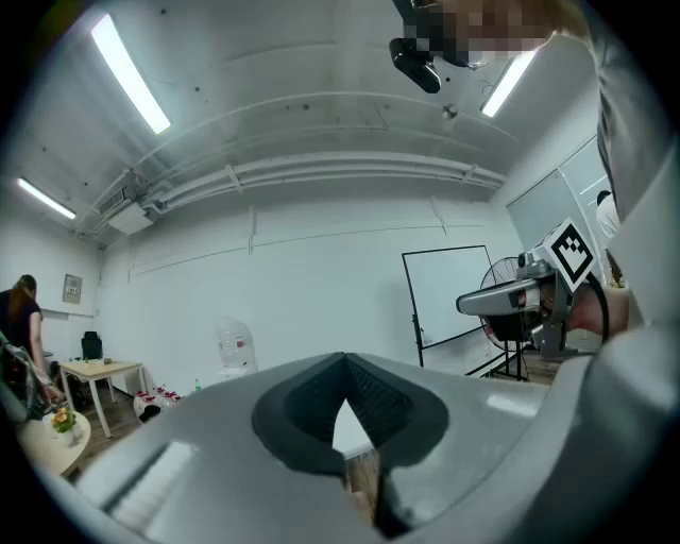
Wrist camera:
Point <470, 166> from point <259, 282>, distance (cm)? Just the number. 283.8
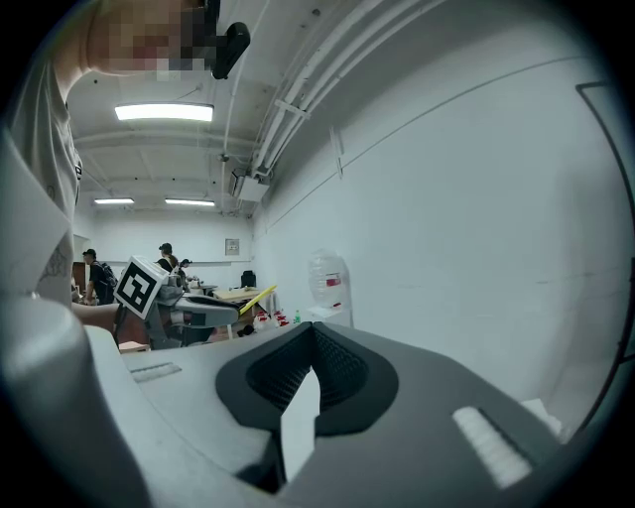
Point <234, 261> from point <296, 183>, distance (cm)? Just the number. 364.7
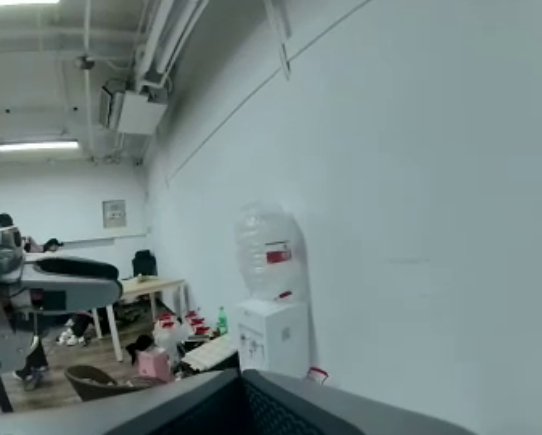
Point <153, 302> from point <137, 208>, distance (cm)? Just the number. 221.7
